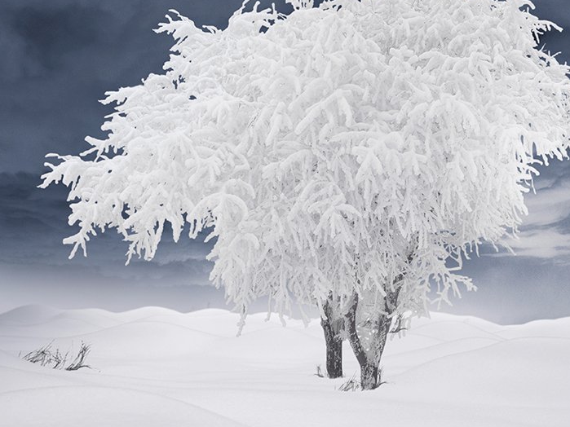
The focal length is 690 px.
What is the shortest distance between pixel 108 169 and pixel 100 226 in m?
1.18

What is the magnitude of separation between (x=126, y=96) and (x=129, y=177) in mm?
2267

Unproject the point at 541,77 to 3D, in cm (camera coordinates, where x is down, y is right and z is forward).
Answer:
(-236, 435, 1268)

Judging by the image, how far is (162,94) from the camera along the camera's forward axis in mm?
13493

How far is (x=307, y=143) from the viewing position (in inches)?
458

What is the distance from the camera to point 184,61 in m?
13.6

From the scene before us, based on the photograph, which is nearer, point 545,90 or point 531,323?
point 545,90

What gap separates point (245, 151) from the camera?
12.1m

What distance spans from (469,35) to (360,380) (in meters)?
6.33

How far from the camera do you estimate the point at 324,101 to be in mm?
10750

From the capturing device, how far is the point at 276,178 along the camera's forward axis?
11.8 metres

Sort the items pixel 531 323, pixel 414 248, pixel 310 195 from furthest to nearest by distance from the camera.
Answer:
pixel 531 323 → pixel 414 248 → pixel 310 195

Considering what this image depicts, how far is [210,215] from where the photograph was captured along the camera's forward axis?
1235 cm

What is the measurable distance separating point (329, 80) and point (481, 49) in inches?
110

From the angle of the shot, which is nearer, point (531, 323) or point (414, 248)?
point (414, 248)

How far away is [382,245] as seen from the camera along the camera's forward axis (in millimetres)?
12285

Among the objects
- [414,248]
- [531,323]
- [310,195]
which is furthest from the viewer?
[531,323]

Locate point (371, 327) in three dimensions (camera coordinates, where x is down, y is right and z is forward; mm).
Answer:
(2054, 1518, 12932)

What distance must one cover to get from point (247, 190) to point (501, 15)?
18.9 feet

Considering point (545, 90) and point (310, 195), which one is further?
point (545, 90)

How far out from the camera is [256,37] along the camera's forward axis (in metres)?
12.0

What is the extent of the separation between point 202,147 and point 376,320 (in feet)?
14.2

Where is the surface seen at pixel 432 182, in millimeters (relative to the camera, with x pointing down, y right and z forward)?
(-497, 2266, 11306)
